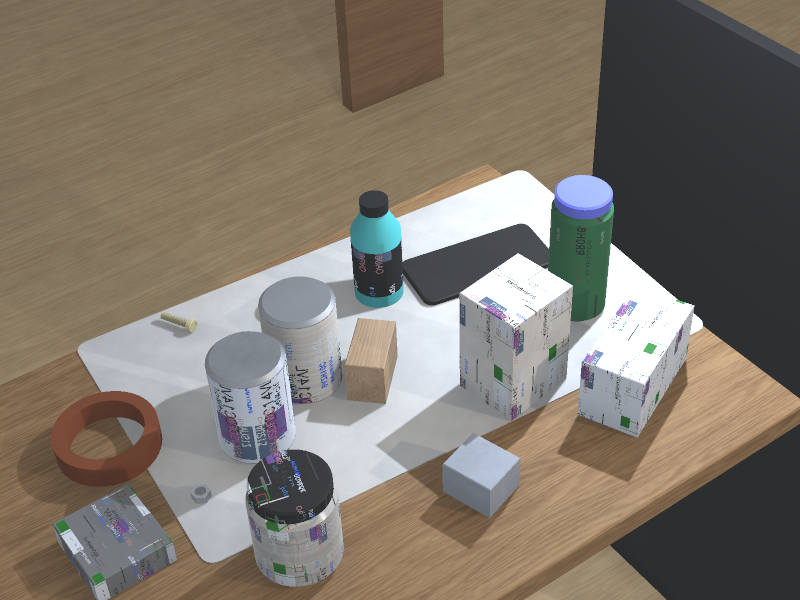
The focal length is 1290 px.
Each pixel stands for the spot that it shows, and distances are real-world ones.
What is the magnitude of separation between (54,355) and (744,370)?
62.13 inches

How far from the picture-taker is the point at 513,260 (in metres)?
1.245

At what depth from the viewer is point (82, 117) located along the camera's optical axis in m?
3.130

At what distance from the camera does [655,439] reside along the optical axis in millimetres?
1234

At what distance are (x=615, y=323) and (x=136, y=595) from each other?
1.675ft

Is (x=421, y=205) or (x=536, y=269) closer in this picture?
(x=536, y=269)

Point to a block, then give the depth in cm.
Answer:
(371, 360), 125.5 cm

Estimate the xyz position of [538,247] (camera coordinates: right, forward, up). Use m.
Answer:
(0.154, 1.440, 0.058)

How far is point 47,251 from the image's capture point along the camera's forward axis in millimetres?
2748

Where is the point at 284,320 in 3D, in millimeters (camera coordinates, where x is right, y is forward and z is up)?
(-108, 1214, -19)

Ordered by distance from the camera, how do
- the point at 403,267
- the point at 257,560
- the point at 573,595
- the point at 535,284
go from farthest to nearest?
the point at 573,595 → the point at 403,267 → the point at 535,284 → the point at 257,560

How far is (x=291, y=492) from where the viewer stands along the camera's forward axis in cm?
107.0

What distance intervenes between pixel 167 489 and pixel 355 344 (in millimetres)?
228

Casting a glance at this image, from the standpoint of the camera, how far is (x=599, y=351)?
1220 millimetres

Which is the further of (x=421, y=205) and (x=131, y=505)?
(x=421, y=205)

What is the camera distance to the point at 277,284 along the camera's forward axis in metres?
1.253

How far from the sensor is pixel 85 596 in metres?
1.123

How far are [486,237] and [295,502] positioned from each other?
49.5cm
